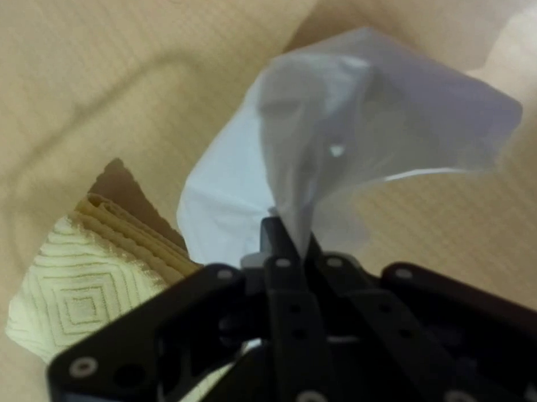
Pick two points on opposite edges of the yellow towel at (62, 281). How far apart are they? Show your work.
Physical size ≈ 14.4 cm
Opposite edges: (9, 315), (149, 228)
Size in pixels = √((149 - 9)² + (315 - 228)²) = 165 px
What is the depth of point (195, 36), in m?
0.317
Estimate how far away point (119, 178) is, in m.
0.365
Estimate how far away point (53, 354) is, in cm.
36.5
